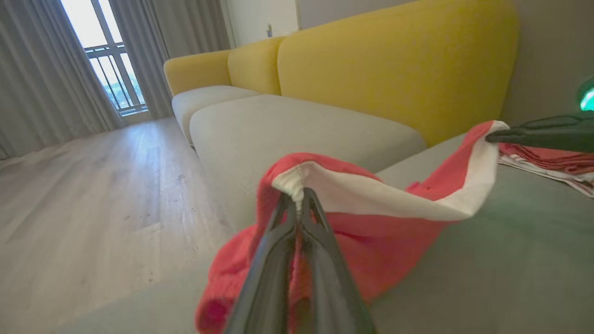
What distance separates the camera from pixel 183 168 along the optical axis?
1.472 m

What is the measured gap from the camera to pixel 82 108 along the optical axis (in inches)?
102.44

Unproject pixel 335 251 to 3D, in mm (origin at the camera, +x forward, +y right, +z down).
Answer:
(72, 12, 24)

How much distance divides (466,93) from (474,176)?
1.755 feet

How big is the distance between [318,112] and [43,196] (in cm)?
180.3

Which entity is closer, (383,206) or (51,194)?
(383,206)

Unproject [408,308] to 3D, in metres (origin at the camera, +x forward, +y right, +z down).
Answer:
(0.185, 0.092, 0.109)

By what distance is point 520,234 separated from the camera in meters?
0.230

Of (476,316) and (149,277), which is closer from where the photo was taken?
(476,316)

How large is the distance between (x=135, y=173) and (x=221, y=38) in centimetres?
244.6

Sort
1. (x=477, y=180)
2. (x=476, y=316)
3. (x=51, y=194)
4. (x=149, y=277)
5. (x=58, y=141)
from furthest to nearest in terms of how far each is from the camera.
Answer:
(x=58, y=141)
(x=51, y=194)
(x=149, y=277)
(x=477, y=180)
(x=476, y=316)

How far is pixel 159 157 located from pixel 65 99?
78.65 inches

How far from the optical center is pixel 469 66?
56.9 cm

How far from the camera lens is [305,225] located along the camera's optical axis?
0.083 metres

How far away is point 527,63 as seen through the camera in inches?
25.41

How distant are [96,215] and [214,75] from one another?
1770 millimetres

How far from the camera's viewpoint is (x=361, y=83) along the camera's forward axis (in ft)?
2.815

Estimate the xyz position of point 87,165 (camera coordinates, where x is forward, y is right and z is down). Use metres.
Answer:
(1.749, -1.668, -0.089)

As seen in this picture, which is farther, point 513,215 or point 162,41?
point 162,41

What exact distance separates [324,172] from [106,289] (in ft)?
3.052

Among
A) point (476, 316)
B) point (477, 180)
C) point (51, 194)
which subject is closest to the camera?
point (476, 316)

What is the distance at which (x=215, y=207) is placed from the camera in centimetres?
103.1

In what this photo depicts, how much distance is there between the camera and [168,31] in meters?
2.750
